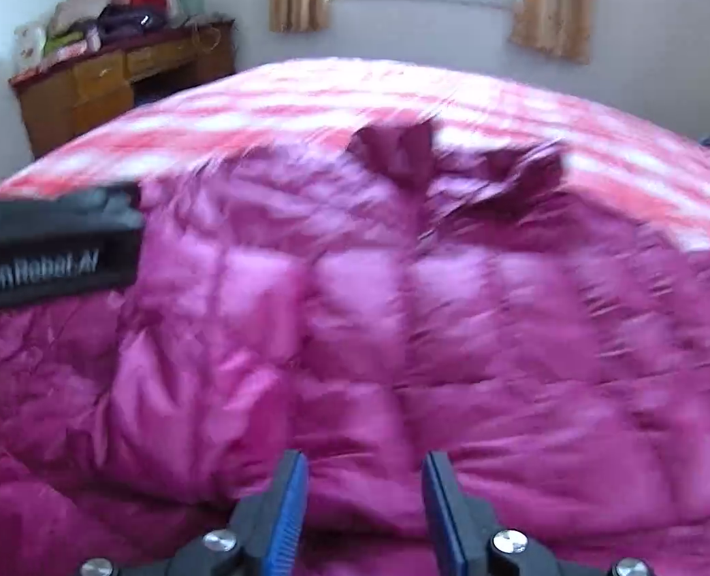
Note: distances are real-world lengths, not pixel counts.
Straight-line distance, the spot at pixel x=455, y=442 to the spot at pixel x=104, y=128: 32 inches.
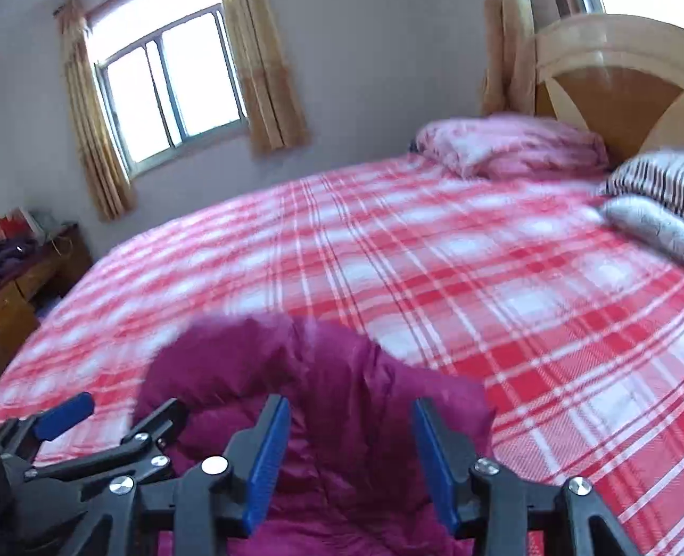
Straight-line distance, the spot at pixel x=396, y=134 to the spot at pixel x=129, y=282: 70 inches.
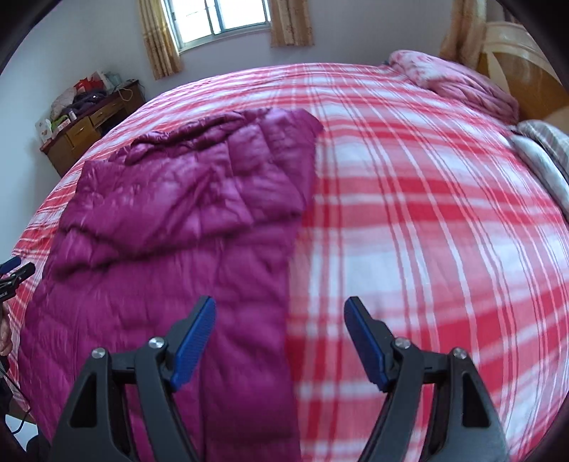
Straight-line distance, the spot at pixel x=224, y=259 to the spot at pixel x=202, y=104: 23 inches.
